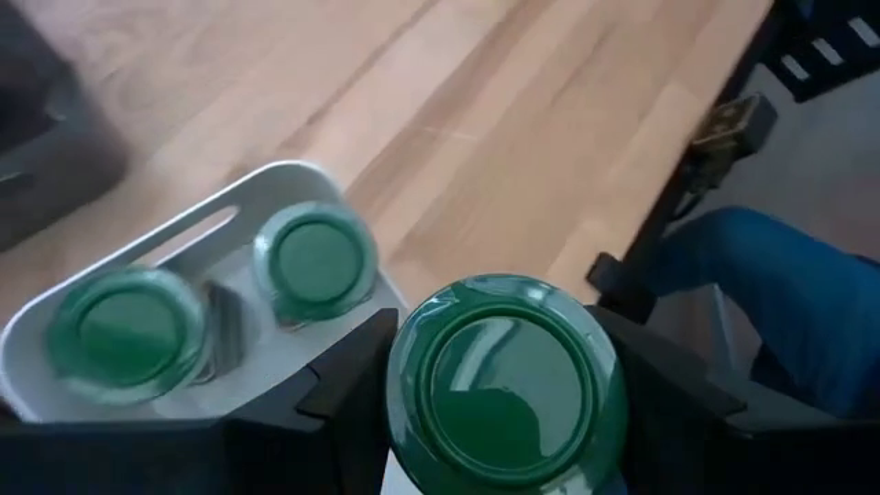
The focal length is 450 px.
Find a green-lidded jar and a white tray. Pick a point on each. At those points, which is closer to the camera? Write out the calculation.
Green-lidded jar: at (502, 385), depth ≈ 7.9 cm
White tray: at (297, 186), depth ≈ 20.6 cm
Comparison: 7.9 < 20.6
Closer to the camera: green-lidded jar
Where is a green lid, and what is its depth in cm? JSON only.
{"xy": [502, 343], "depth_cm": 8.1}
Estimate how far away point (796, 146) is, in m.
1.50
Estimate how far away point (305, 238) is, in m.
0.16
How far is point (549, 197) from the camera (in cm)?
33.0
